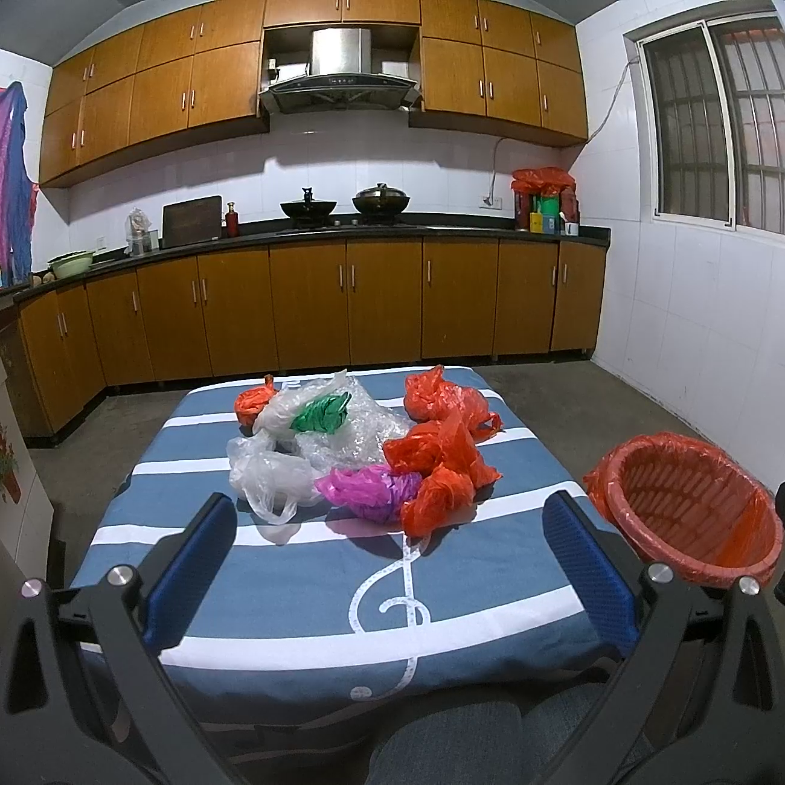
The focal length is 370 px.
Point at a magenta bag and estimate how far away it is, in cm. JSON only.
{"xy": [369, 485], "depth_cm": 33.0}
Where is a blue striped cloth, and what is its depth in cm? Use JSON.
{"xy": [286, 580], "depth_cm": 27.3}
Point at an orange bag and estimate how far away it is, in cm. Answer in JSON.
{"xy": [691, 506], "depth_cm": 42.0}
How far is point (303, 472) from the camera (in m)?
0.344
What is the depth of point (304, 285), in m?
1.708
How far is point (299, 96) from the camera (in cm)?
148.7
